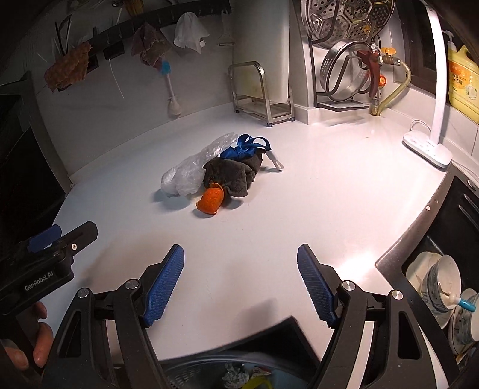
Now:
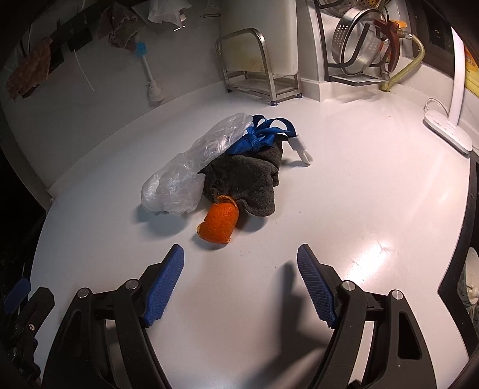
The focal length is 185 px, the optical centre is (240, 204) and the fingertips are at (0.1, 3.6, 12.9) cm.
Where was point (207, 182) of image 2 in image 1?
[206, 175]
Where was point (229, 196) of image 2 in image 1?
[219, 183]
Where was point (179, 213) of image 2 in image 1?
[185, 193]
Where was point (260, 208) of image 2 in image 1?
[237, 191]
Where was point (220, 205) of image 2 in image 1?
[212, 188]
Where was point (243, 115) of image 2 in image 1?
[233, 134]
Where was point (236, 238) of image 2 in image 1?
[220, 211]
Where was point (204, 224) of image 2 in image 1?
[201, 200]
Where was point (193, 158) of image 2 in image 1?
[199, 158]
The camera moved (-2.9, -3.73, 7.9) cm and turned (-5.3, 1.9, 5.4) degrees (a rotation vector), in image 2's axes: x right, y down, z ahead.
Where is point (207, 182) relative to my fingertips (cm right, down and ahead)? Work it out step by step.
In image 1: (206, 175)
Lens distortion: small
Without the rotation = (206, 175) rotated by (5.3, -1.9, -5.4) degrees = (195, 161)
Disparity in y = 161 - 182 = -21 px
Pixels from centre = 161 - 204 = -43 px
Depth = (focal length · move down - pixels from centre · move ahead) / disparity = (185 · (-3.73) - (-43) · 7.9) / (-21) = (-690.05 - (-339.7)) / (-21) = -350.35 / (-21) = 16.7 cm
Right of the camera = (x - centre x) · depth / focal length = (207 - 240) · 16.7 / 185 = -3.0 cm
Down from the camera = (y - centre y) · depth / focal length = (182 - 204) · 16.7 / 185 = -2.0 cm
Offset = (right, down, depth) - fingertips = (-3.0, -2.0, 16.7) - (0.1, 3.6, 12.9) = (-3.1, -5.6, 3.8) cm
Between the fingers? no
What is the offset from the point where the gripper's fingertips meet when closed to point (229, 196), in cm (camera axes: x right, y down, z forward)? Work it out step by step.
In image 1: (219, 183)
Lens distortion: small
Without the rotation = (219, 183) rotated by (5.3, -1.9, -5.4) degrees = (210, 168)
Disparity in y = 168 - 196 = -28 px
Pixels from centre = 168 - 204 = -36 px
Depth = (focal length · move down - pixels from centre · move ahead) / disparity = (185 · (-3.73) - (-36) · 7.9) / (-28) = (-690.05 - (-284.4)) / (-28) = -405.65 / (-28) = 14.5 cm
Right of the camera = (x - centre x) · depth / focal length = (229 - 240) · 14.5 / 185 = -0.9 cm
Down from the camera = (y - centre y) · depth / focal length = (196 - 204) · 14.5 / 185 = -0.6 cm
Offset = (right, down, depth) - fingertips = (-0.9, -0.6, 14.5) - (0.1, 3.6, 12.9) = (-1.0, -4.2, 1.6) cm
Between the fingers? no
